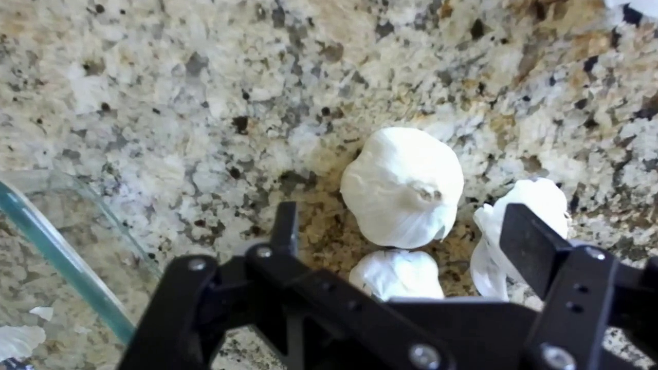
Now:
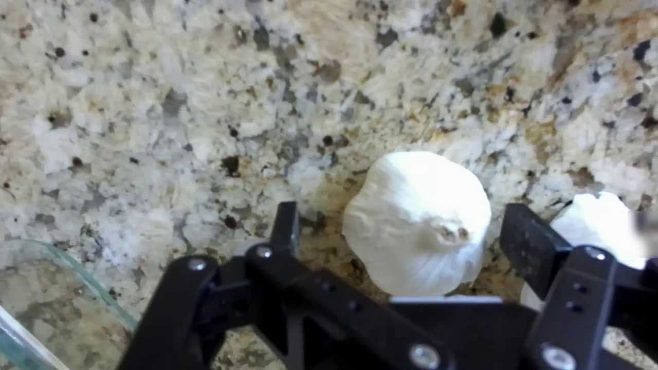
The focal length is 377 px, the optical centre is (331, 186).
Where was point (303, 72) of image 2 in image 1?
[310, 50]
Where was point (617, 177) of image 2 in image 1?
[560, 166]
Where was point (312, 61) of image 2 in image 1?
[320, 42]
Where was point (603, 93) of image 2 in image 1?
[556, 96]
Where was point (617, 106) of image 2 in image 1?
[566, 107]
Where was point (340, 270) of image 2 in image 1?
[324, 223]
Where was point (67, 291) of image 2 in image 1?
[86, 218]
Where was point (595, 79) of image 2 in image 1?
[551, 83]
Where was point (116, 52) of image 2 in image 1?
[150, 14]
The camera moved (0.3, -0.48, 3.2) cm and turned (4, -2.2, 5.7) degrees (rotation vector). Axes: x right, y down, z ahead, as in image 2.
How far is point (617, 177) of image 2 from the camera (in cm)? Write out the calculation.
Same point in image 1: (560, 166)
Lens distortion: small
Without the rotation = (560, 166) rotated by (-4, 2.2, -5.7) degrees = (578, 168)
Parallax in x = 578 - 617 = -39 px
Pixels from centre = 578 - 331 = 247 px
Depth = (focal length × move right - pixels from centre × move ahead) / parallax = (377 × 0.3 - 247 × 3.2) / (-39) = (113.1 - 790.4) / (-39) = -677.3 / (-39) = 17.4 cm
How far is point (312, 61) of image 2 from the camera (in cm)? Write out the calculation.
Same point in image 1: (320, 42)
Lens distortion: small
Without the rotation = (320, 42) rotated by (-4, 2.2, -5.7) degrees = (322, 73)
Parallax in y = 73 - 61 = 12 px
Pixels from centre = 73 - 186 = -113 px
Depth = (focal length × move down - pixels from centre × move ahead) / parallax = (377 × (-0.48) - (-113) × 3.2) / 12 = (-180.96 - (-361.6)) / 12 = 180.64 / 12 = 15.1 cm
